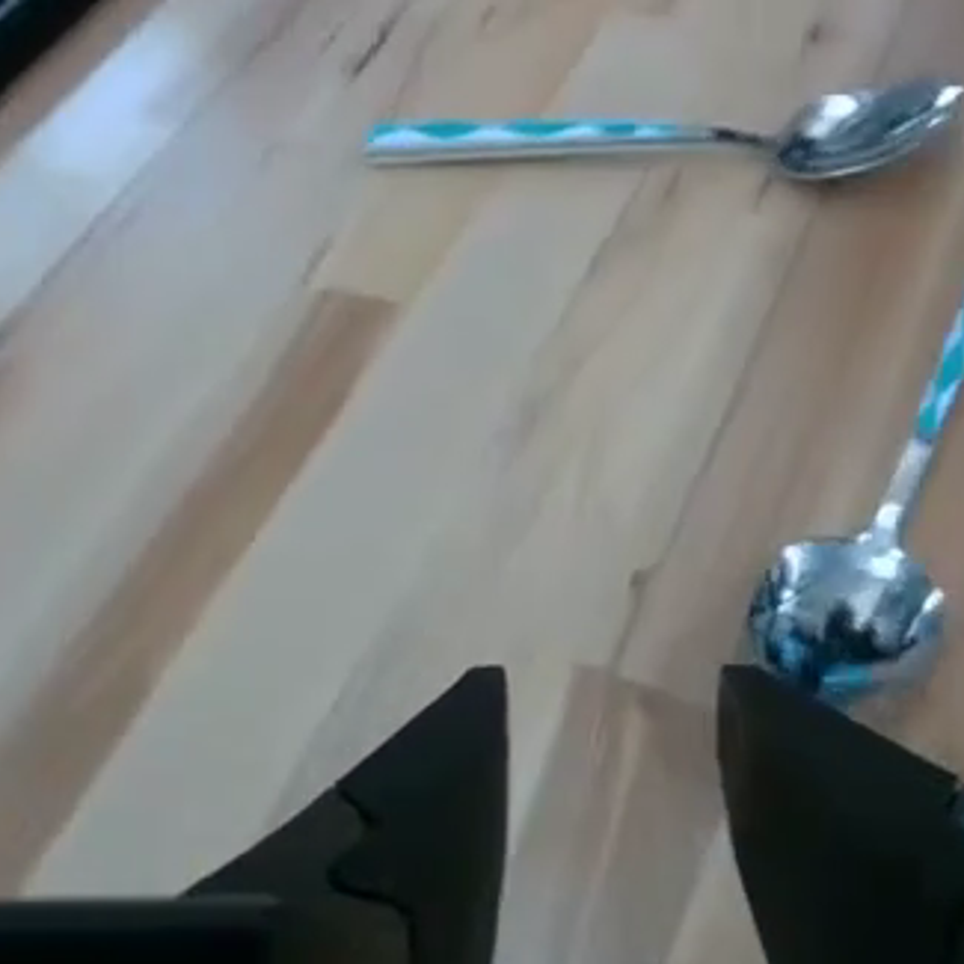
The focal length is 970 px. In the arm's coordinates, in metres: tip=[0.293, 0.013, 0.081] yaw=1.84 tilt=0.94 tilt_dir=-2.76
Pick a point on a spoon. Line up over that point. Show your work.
Spoon: at (903, 505)
Going straight down, the gripper lands at: (653, 896)
Offset right in the image ≈ 0.062 m
Offset up in the image ≈ 0.081 m
Image right, in the arm's axes = (cos(yaw), sin(yaw)) = (cos(1.84), sin(1.84)) = (-0.266, 0.964)
Image up, in the arm's axes = (-sin(yaw), cos(yaw)) = (-0.964, -0.266)
Move = offset right × image right + offset up × image up = 0.062 × (-0.266, 0.964) + 0.081 × (-0.964, -0.266) = (-0.095, 0.038) m
Goal = tip + move = (0.293, 0.013) + (-0.095, 0.038) = (0.198, 0.051) m
Distance to move = √((-0.095)² + 0.038²) = 0.102 m
Lined up before moving (within 0.02 m)? 0.102 ≥ 0.02, so no
